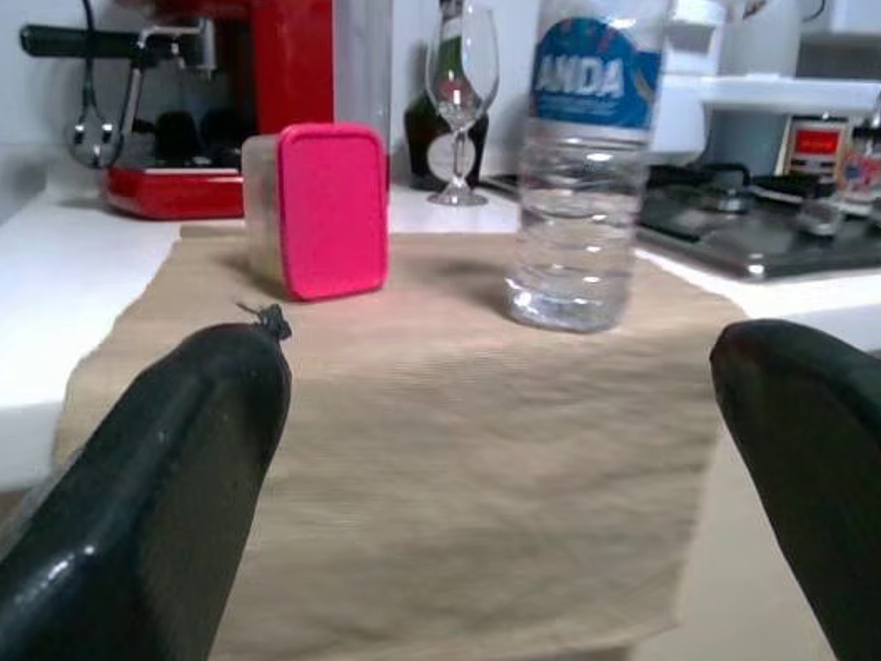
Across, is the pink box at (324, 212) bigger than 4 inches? no
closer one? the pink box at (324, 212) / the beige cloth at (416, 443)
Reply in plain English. The beige cloth is closer to the camera.
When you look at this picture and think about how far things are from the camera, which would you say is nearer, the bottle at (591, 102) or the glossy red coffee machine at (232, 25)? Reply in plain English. The bottle, by the look of it.
